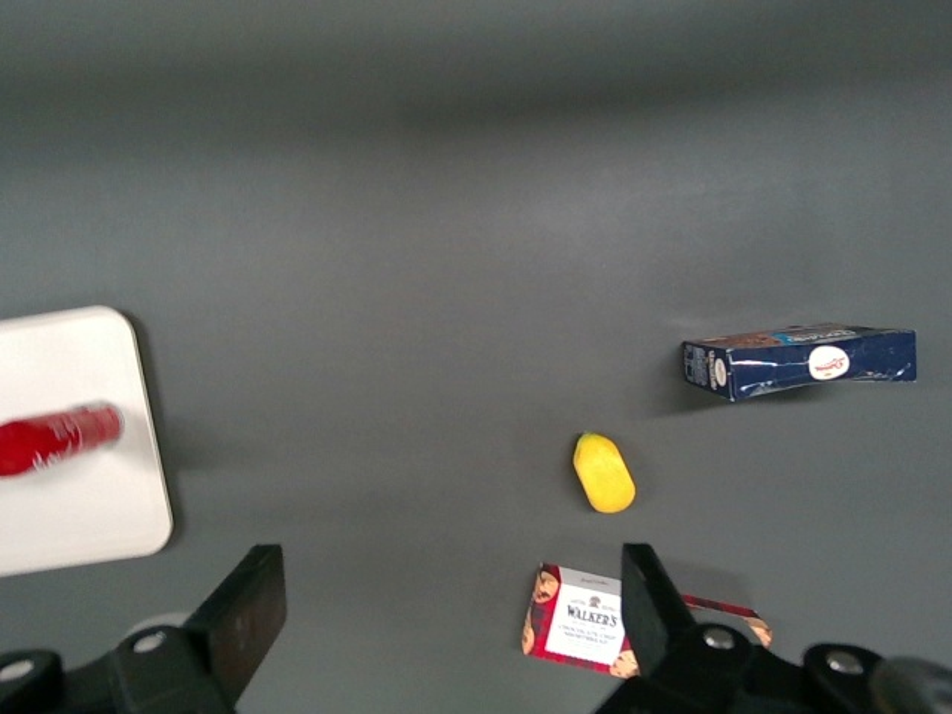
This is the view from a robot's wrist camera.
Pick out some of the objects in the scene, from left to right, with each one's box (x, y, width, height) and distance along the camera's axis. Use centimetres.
1. red bottle: [0, 403, 122, 74], 51.0 cm
2. white tray: [0, 306, 173, 270], 62.1 cm
3. red cookie box: [522, 564, 250, 114], 57.9 cm
4. yellow toy lemon: [573, 433, 64, 80], 56.1 cm
5. dark blue box: [683, 323, 233, 79], 47.1 cm

